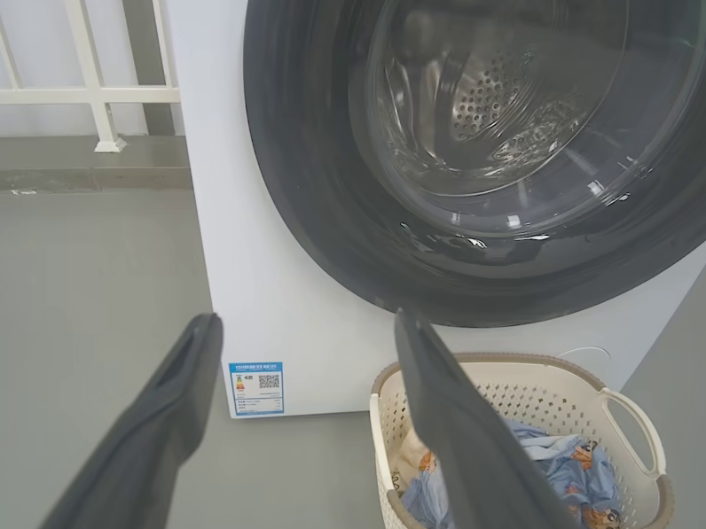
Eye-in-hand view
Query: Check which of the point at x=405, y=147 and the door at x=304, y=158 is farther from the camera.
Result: the point at x=405, y=147
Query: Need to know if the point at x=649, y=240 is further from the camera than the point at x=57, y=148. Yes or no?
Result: no
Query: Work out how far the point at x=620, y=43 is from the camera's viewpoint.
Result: 0.399m
